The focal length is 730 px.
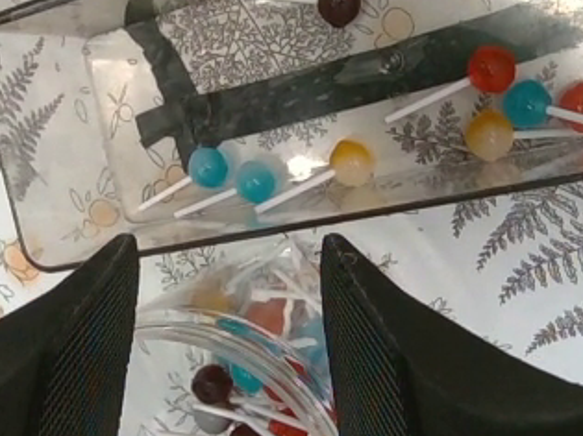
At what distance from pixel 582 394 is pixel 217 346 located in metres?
0.10

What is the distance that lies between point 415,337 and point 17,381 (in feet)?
0.16

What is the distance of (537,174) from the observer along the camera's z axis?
211 millimetres

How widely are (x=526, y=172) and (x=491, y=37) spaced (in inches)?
1.81

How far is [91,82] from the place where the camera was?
0.27 meters

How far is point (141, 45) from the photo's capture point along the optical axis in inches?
10.32

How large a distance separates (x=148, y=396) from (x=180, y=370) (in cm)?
1.9

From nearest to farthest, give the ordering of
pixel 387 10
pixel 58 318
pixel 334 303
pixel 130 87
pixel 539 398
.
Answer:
1. pixel 539 398
2. pixel 58 318
3. pixel 334 303
4. pixel 387 10
5. pixel 130 87

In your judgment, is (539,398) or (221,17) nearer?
(539,398)

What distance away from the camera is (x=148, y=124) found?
26.7 cm

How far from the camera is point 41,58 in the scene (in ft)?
0.90

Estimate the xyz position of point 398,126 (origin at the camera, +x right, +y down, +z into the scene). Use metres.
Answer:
(0.035, -0.030, 0.242)

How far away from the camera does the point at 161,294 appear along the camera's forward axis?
0.28m

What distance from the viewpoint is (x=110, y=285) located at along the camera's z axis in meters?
0.12

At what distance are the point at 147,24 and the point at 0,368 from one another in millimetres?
202

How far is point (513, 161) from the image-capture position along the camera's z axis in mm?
228

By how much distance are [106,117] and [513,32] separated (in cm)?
14.8

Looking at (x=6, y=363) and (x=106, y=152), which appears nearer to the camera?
(x=6, y=363)

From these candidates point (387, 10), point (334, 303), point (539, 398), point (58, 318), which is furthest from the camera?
point (387, 10)

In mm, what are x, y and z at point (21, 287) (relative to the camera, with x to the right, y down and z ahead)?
(-112, 29, 297)

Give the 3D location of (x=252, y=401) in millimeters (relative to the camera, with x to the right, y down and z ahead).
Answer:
(-14, 63, 257)

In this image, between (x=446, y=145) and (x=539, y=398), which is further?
(x=446, y=145)

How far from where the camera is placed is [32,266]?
0.29 m
